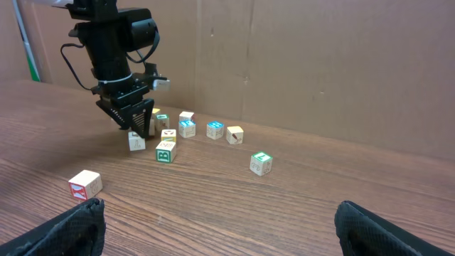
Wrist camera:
Prompt: Are the gripper fingertips closer than 0.8 m to the small cube at [86, 184]? Write 1 for yes and 0 for no.
Response: 1

Prompt: In this image, is the teal-faced cube at [215, 127] less than 1 m from the tips of the fingers? Write 1 for yes and 0 for no.
Response: 1

Prompt: Please say if the wooden cube at [166, 148] is on the left or right of the tool.
Response: Left

Prompt: How far in front of the tool tip does the wooden cube at [166, 148] sit along the approach axis, ignoring sideways offset in m? Roughly is fine.
Response: 0.30 m

